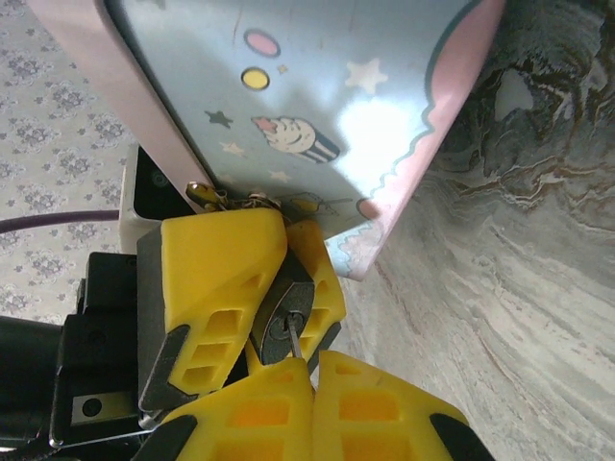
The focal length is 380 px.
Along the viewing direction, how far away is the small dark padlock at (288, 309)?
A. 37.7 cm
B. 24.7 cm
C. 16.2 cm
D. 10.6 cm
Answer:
D. 10.6 cm
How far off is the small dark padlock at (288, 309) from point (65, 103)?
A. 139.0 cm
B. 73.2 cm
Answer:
B. 73.2 cm
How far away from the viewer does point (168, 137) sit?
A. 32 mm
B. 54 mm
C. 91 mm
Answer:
C. 91 mm
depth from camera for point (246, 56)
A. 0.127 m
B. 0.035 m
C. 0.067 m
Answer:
C. 0.067 m
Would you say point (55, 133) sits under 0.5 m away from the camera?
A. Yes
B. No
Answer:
B. No
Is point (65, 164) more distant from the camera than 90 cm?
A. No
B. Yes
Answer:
A. No
